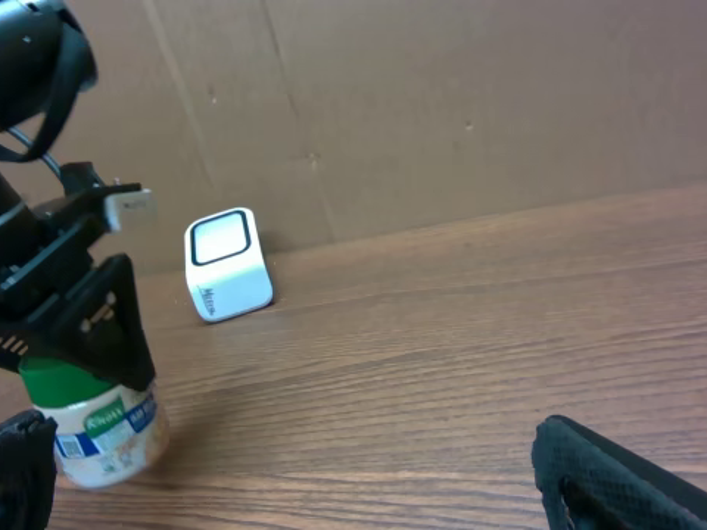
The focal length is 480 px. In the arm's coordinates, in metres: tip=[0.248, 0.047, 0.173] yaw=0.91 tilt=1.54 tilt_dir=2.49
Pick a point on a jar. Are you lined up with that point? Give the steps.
Jar: pixel (109, 417)
Going straight down, the gripper lands: below the picture
Gap right in the picture: about -0.138 m
Gap up in the picture: about 0.127 m
Picture right, in the arm's axes = (cos(yaw), sin(yaw)) = (cos(0.91), sin(0.91)) = (0.614, 0.790)
Picture up, in the arm's axes = (-sin(yaw), cos(yaw)) = (-0.790, 0.614)
Move = gap right * picture right + gap up * picture up = -0.138 * (0.614, 0.790) + 0.127 * (-0.790, 0.614) = (-0.185, -0.031) m
Target = tip + move = (0.248, 0.047) + (-0.185, -0.031) = (0.063, 0.016) m
Length of the move = sqrt((-0.185)^2 + (-0.031)^2) = 0.188 m
Lined up (within 0.02 m)? 0.188 >= 0.02, so no
